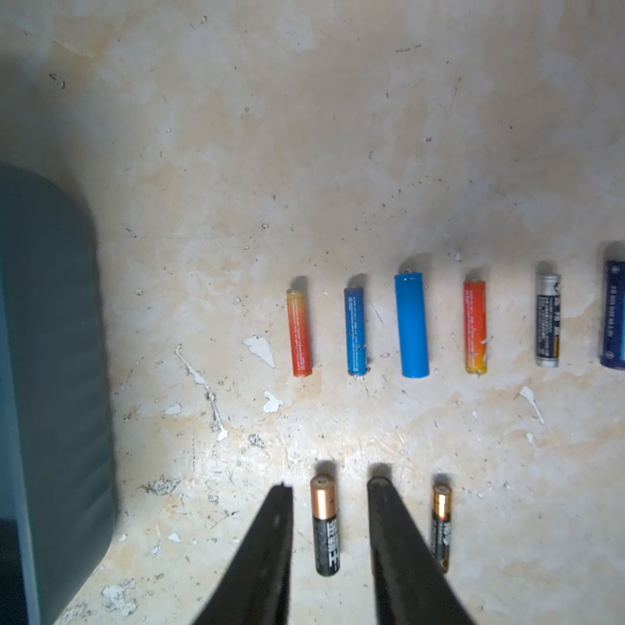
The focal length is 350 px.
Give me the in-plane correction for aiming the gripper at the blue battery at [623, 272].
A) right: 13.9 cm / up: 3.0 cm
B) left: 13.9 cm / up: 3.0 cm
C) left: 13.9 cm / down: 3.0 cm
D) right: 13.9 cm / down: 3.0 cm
A
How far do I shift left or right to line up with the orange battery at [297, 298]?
Left: 1.0 cm
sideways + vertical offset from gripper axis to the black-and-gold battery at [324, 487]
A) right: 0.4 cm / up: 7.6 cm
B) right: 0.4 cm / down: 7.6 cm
B
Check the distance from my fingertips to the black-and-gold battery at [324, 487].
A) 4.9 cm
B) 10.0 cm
B
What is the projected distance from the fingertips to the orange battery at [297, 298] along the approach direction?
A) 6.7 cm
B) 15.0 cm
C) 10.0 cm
C
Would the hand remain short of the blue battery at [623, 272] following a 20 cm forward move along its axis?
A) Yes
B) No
B
